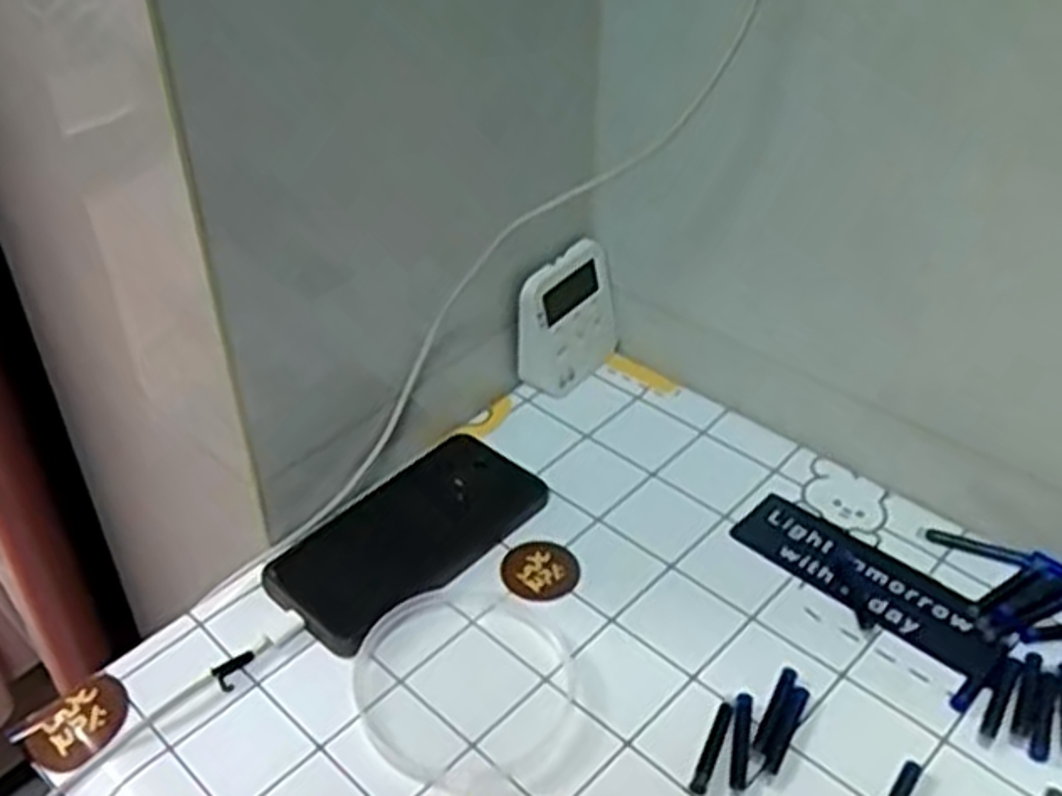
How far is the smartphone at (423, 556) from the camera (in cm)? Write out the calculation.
Edge pixels: (307, 630), (523, 467)
Actual span parallel to the image plane ~ 14.4 cm
Span in the image = sqrt((523 - 307)**2 + (630 - 467)**2) = 271 px
Focal length ~ 1050 px
Depth = focal length * actual span / span in the image = 1050 * 14.4 / 271 = 55.8 cm
